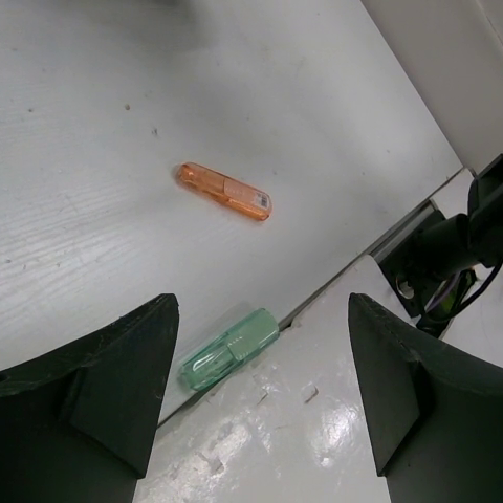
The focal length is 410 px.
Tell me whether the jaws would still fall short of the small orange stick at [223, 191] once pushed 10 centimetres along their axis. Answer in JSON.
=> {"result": true}
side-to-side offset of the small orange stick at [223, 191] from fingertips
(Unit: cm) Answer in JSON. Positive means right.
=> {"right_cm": -3.6}
